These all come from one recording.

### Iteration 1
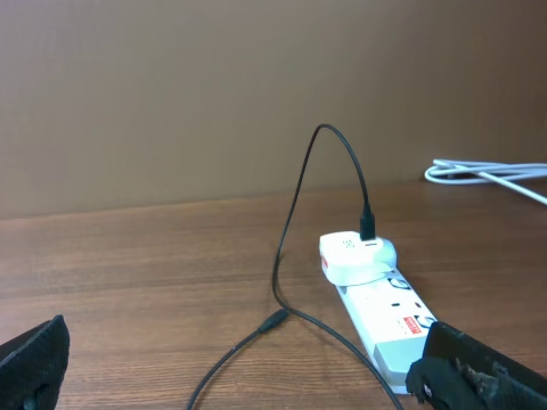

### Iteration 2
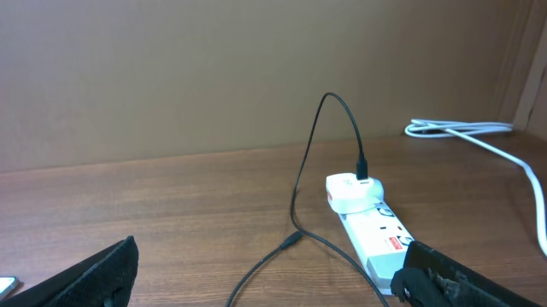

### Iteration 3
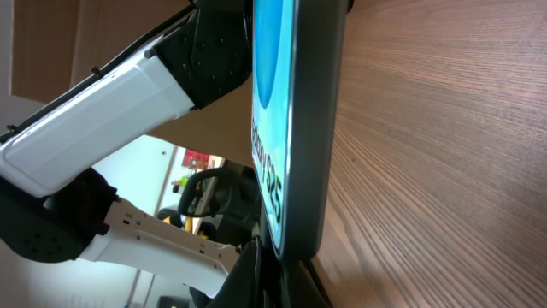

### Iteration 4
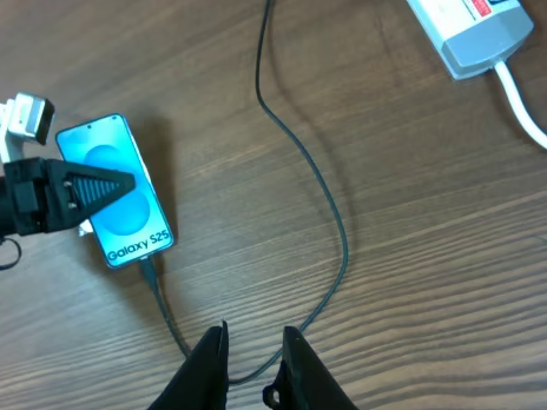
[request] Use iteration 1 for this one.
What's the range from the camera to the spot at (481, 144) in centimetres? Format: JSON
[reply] {"answer_cm": 64.4}
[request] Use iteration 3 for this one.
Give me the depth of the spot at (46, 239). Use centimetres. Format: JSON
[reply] {"answer_cm": 26.7}
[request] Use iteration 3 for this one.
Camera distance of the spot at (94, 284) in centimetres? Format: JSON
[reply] {"answer_cm": 269.0}
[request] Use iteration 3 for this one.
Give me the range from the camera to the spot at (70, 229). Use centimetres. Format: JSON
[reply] {"answer_cm": 27.4}
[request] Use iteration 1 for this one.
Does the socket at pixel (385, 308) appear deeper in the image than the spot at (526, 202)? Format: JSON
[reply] {"answer": false}
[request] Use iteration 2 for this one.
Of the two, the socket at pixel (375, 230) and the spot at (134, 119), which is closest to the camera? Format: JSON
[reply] {"answer": "socket at pixel (375, 230)"}
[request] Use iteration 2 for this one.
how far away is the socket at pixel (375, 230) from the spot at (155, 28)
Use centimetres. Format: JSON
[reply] {"answer_cm": 52.1}
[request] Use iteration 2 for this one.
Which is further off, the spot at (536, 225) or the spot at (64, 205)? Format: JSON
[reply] {"answer": "spot at (64, 205)"}
